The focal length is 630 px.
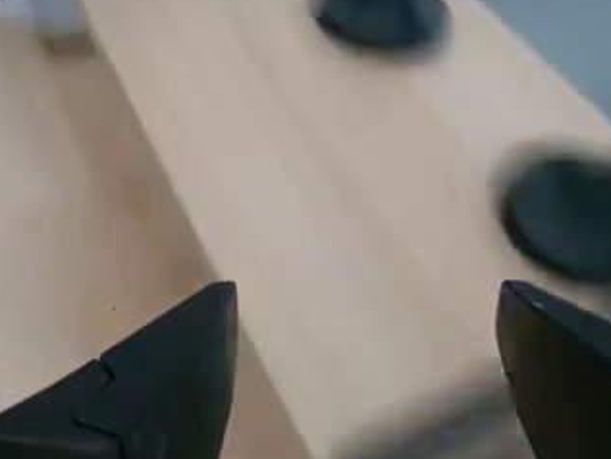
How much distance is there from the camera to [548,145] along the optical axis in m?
0.265

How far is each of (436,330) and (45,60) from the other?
0.392m

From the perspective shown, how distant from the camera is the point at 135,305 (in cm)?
36.2

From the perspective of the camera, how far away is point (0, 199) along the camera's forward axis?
39.0cm

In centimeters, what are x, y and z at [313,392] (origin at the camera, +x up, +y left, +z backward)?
(-4.8, -0.2, -18.7)

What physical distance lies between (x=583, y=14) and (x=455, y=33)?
2237 mm

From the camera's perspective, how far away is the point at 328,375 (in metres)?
0.191

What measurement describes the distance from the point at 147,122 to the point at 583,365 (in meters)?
0.198

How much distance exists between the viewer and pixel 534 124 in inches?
10.73

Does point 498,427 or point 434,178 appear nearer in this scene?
point 498,427

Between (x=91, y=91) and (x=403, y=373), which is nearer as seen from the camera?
(x=403, y=373)

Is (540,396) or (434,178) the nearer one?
(540,396)

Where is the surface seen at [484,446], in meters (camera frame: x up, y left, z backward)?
(-0.065, -0.054, -0.192)

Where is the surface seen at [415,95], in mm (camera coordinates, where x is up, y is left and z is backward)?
(59, -48, -274)

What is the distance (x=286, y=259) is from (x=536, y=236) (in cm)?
9.3

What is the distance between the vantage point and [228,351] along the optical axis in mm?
98

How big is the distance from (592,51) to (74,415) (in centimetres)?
234.8

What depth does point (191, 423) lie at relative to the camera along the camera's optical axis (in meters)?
0.081

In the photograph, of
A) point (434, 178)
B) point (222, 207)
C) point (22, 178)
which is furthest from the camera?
point (22, 178)

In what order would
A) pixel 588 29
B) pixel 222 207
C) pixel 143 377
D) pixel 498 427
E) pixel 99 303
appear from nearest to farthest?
pixel 143 377 → pixel 498 427 → pixel 222 207 → pixel 99 303 → pixel 588 29

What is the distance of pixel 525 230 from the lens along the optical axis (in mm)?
232

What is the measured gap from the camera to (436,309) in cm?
21.0

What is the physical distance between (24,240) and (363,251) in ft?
0.807
